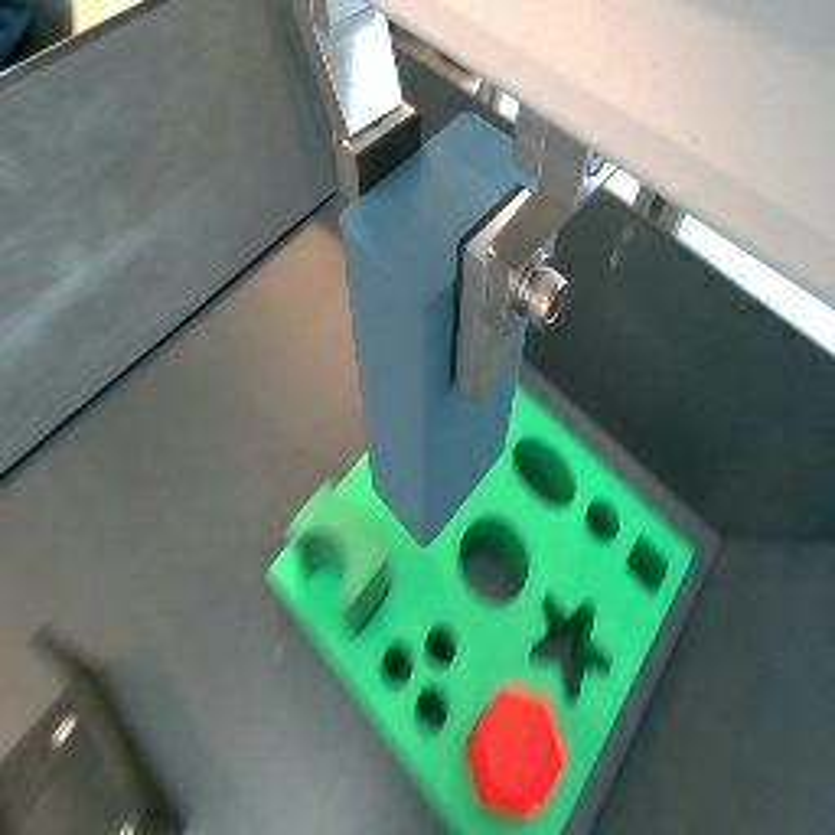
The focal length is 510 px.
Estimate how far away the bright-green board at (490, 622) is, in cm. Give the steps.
Real size ~ 24.4 cm
Edges: (365, 714), (646, 508)
Apparent size = sqrt((646 - 365)**2 + (714 - 508)**2) = 348 px
Depth = focal length * real size / apparent size = 510 * 24.4 / 348 = 35.8 cm
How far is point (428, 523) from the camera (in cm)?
18.4
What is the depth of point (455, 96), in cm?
46.4
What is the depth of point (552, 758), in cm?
28.1
